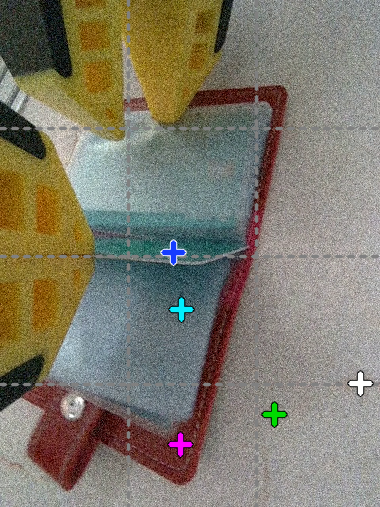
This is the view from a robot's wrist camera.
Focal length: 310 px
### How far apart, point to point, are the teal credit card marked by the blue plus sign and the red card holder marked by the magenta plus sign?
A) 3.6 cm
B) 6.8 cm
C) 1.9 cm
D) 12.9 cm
B

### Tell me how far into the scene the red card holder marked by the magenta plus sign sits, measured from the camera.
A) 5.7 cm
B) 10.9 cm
B

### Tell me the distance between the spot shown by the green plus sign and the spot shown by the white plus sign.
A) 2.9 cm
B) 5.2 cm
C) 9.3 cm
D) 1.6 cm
A

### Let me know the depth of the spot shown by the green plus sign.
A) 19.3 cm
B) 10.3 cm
B

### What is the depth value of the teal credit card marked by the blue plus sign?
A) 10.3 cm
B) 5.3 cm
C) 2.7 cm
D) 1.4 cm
A

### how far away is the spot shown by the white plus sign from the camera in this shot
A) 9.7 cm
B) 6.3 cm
A

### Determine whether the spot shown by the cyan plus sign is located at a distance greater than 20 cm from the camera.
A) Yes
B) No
B

